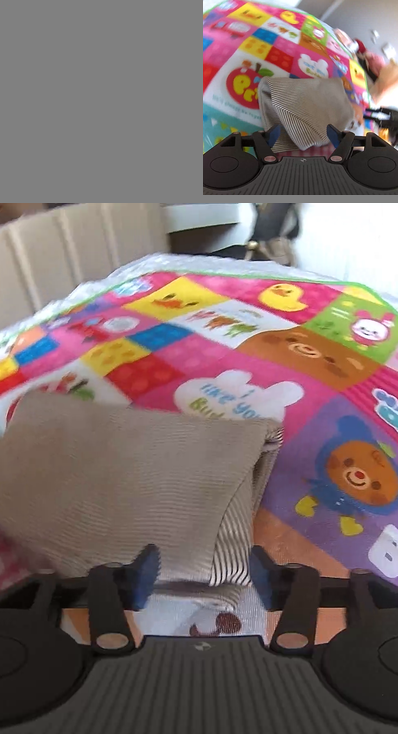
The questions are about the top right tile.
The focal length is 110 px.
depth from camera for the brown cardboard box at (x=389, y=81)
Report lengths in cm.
Roughly 59.9 cm from the viewpoint.
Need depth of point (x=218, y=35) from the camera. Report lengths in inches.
10.4 in or so.
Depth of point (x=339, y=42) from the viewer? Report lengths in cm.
The depth is 94.3 cm.
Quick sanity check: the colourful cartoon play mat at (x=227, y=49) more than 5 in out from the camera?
yep
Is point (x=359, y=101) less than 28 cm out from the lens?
nope
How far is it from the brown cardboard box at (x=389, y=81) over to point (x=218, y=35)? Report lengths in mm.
Close to 958 mm.
